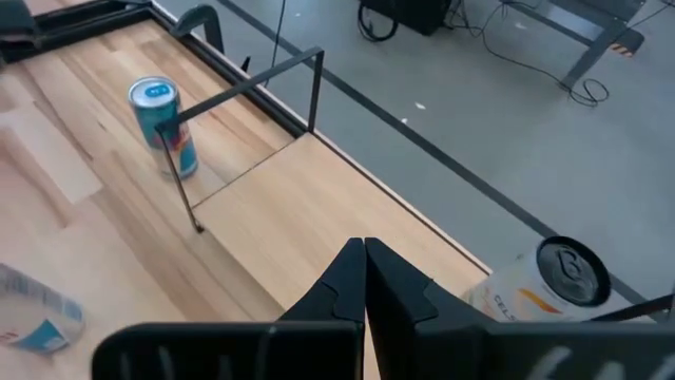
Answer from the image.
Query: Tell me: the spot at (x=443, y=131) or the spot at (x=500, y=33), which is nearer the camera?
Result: the spot at (x=443, y=131)
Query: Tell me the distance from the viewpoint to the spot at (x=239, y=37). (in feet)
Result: around 6.8 ft
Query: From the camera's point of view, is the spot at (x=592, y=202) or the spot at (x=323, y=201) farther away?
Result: the spot at (x=592, y=202)
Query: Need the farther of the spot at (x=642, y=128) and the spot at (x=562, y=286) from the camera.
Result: the spot at (x=642, y=128)
